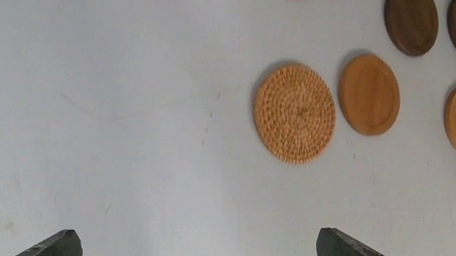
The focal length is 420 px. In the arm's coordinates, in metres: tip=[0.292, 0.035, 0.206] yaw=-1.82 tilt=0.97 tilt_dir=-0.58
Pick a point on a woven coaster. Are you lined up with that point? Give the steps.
Woven coaster: at (294, 115)
Going straight down, the gripper lands at: (92, 216)
Gap right in the picture: about 0.197 m
Gap up in the picture: about 0.095 m
Picture right, in the arm's axes = (cos(yaw), sin(yaw)) = (cos(-1.82), sin(-1.82)) = (-0.247, -0.969)
Picture up, in the arm's axes = (-sin(yaw), cos(yaw)) = (0.969, -0.247)
Move = gap right * picture right + gap up * picture up = 0.197 * (-0.247, -0.969) + 0.095 * (0.969, -0.247) = (0.043, -0.214) m
New position = tip + move = (0.292, 0.035) + (0.043, -0.214) = (0.335, -0.179) m
Length of the move = sqrt(0.043^2 + (-0.214)^2) = 0.218 m
Lined up (within 0.02 m)? 0.218 >= 0.02, so no
